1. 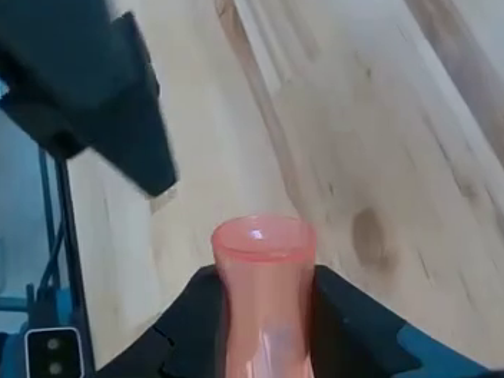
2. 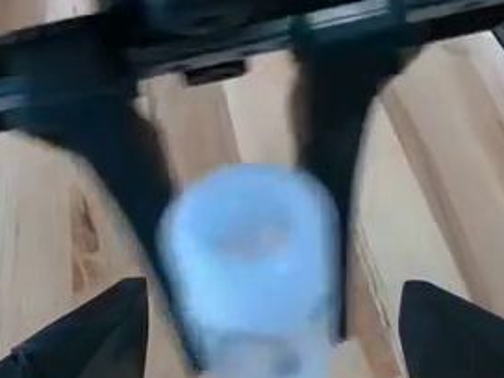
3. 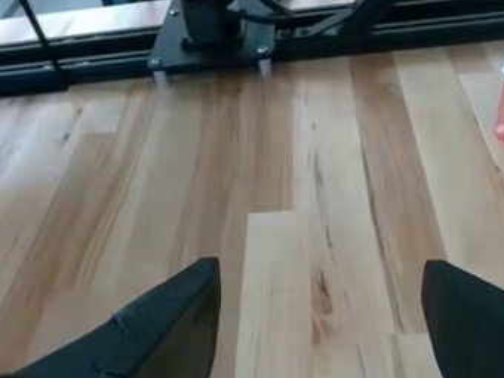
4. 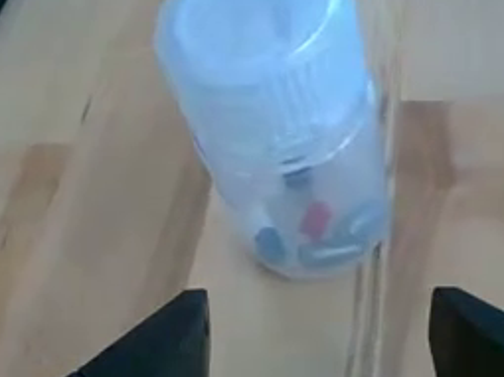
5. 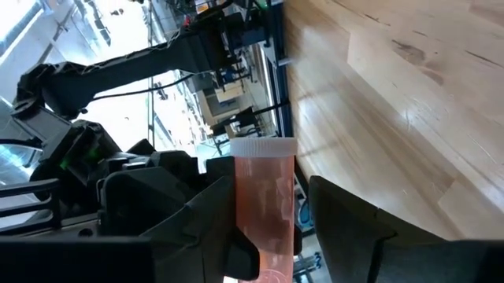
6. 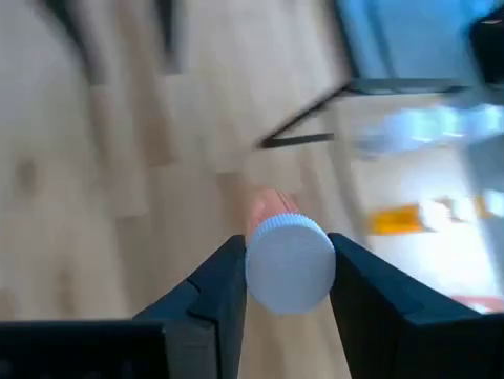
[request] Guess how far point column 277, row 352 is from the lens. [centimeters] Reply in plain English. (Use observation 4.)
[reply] 12.6 centimeters, roughly.
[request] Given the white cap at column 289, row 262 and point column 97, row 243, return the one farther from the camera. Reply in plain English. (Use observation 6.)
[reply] That would be point column 97, row 243.
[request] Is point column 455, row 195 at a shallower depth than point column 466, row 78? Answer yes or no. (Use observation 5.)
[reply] No.
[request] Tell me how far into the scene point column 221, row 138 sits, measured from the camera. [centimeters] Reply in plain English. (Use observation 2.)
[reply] 33.3 centimeters or so.
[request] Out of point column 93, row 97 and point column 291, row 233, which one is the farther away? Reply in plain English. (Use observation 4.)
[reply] Point column 93, row 97 is the farther one.
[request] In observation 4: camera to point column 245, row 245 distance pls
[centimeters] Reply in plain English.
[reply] The camera is 14.1 centimeters from point column 245, row 245.
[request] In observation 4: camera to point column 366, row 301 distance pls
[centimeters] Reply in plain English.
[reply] 12.8 centimeters or so.
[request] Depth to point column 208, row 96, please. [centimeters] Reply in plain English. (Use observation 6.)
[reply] 42.8 centimeters.
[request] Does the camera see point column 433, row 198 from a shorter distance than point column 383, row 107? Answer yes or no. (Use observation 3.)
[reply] Yes.
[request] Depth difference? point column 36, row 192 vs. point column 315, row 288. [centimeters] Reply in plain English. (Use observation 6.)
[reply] It's 23.6 centimeters farther away.
